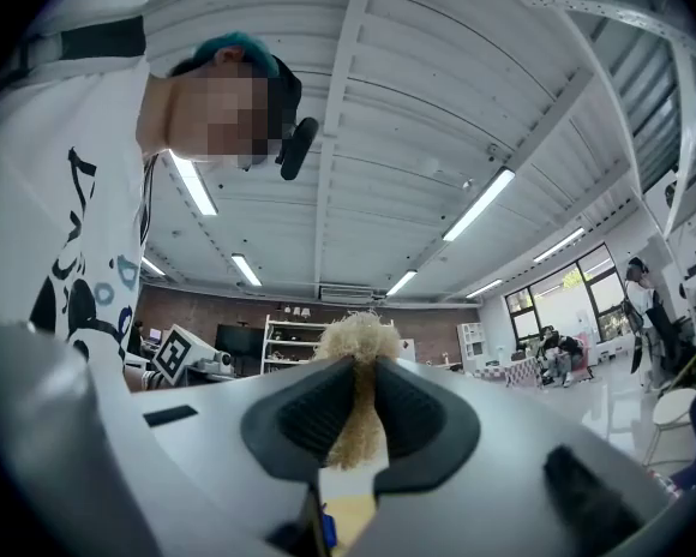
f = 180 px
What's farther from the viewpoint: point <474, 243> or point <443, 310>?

point <443, 310>

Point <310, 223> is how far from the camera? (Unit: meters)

2.69

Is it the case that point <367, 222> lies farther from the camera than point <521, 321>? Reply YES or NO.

NO.

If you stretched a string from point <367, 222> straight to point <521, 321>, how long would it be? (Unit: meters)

5.30

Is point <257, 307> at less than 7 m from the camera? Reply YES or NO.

YES.

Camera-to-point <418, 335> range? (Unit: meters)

4.78

